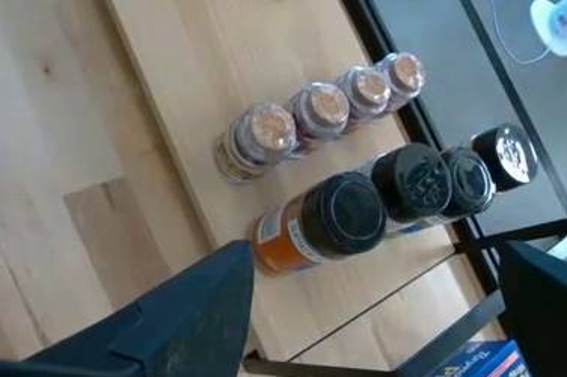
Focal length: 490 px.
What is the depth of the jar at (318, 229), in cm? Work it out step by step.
Real size ≈ 3.9 cm
Edge pixels: (308, 190), (327, 260)
Apparent size = √((327 - 308)² + (260 - 190)²) = 73 px
Distance from the camera = focal length · real size / apparent size = 490 · 3.9 / 73 = 26.2 cm
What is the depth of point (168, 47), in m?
0.345
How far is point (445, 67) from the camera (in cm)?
183.3
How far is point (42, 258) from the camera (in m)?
0.307
